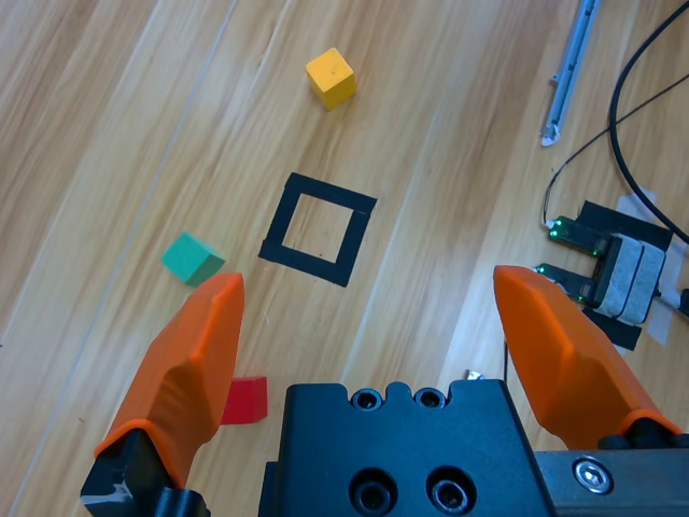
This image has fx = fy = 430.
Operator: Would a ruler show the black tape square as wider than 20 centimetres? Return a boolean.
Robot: False
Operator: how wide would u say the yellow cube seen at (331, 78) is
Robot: 4.7 centimetres
